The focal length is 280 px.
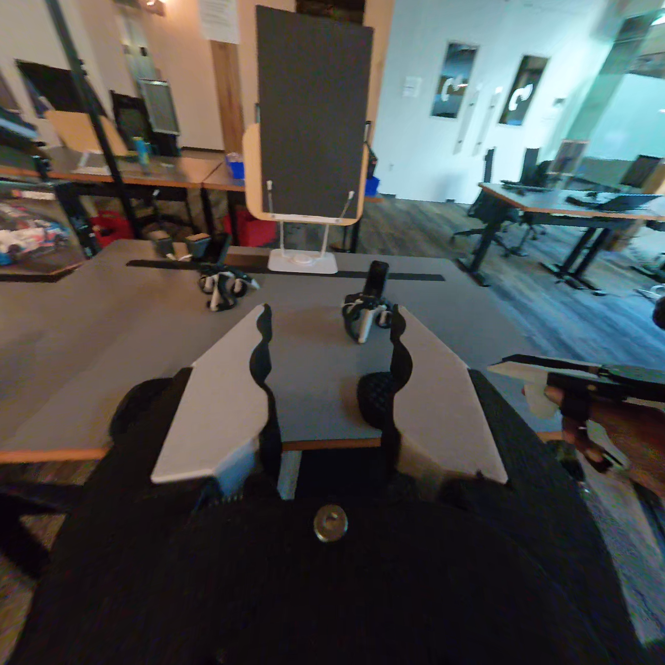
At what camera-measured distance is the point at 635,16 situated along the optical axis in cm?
362.8

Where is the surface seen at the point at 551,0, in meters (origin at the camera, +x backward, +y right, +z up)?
(-3.579, 2.815, 4.259)

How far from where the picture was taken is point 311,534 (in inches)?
1.93

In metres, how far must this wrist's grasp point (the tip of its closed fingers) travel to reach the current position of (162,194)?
2.242

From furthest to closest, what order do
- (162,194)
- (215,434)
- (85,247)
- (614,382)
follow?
(162,194)
(85,247)
(614,382)
(215,434)

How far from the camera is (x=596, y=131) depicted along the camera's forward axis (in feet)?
13.391

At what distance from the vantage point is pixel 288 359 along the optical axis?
60.1 centimetres

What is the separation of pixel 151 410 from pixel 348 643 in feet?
0.222

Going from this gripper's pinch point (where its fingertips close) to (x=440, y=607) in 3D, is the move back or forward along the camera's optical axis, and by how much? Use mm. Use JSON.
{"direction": "back", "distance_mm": 112}

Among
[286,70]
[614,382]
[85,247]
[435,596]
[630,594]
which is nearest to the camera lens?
[435,596]

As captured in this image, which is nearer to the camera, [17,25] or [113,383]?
[113,383]

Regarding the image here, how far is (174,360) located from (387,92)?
507.3 centimetres

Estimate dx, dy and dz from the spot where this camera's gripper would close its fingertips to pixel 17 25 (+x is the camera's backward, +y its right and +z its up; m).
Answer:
(-3.094, -3.665, 3.554)

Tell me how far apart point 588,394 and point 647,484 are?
0.103 m

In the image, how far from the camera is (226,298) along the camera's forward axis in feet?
2.247

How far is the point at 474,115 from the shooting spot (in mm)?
4281

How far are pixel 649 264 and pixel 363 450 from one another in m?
4.905

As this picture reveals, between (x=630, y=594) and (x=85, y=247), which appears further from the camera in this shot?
(x=630, y=594)

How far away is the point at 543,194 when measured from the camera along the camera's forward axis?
8.244 ft

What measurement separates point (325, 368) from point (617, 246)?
199.93 inches

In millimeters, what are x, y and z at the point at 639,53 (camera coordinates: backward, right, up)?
(-3599, 3956, 3598)

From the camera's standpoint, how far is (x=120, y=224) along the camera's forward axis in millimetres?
2320

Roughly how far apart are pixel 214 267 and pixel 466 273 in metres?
2.852

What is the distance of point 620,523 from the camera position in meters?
1.161

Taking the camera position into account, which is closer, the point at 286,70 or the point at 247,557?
the point at 247,557

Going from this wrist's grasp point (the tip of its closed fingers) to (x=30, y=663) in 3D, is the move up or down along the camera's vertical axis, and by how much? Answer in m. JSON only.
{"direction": "down", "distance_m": 0.061}

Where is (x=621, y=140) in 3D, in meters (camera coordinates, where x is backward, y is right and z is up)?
(-4.152, 4.301, 2.858)
